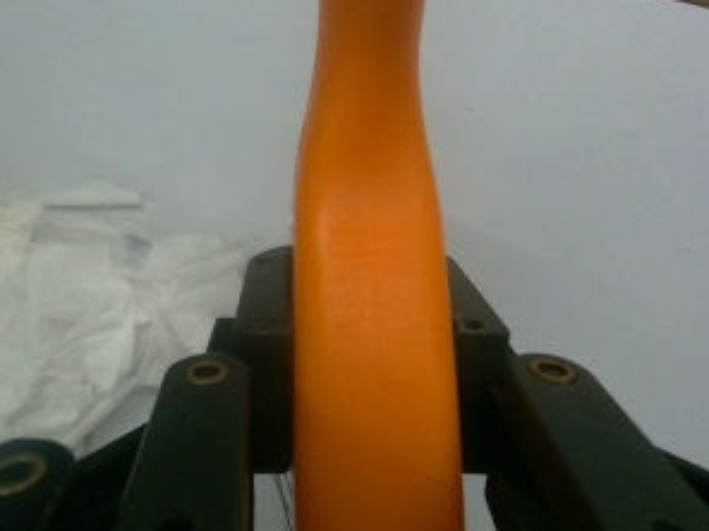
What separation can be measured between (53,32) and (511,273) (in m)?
0.256

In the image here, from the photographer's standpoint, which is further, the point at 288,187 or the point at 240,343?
the point at 288,187

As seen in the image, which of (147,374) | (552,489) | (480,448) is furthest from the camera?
(147,374)

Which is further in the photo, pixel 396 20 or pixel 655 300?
pixel 655 300

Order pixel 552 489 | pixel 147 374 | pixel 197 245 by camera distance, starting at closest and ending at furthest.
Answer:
1. pixel 552 489
2. pixel 147 374
3. pixel 197 245

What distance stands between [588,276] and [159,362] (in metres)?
0.142

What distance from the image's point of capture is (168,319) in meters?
0.160

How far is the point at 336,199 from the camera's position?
0.083 metres

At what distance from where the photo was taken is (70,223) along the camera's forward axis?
0.198 m

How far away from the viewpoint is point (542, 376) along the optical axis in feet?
0.244

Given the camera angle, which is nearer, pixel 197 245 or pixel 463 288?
pixel 463 288

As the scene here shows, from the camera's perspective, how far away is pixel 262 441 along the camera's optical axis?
0.254ft

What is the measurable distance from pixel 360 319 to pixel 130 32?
0.246 meters

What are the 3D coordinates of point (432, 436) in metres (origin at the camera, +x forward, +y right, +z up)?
(0.071, 0.010, -0.023)

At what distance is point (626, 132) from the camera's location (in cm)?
20.8

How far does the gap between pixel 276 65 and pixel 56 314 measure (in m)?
0.150

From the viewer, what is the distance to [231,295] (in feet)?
0.589

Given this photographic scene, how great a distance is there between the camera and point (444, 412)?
0.239ft

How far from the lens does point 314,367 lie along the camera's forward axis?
0.243 ft

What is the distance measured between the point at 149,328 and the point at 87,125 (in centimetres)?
12.3

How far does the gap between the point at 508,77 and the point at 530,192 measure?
0.059m

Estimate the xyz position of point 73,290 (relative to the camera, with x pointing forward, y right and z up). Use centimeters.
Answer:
(14.6, -8.3, -0.7)

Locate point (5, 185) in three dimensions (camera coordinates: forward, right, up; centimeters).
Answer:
(21.0, -15.1, 3.5)
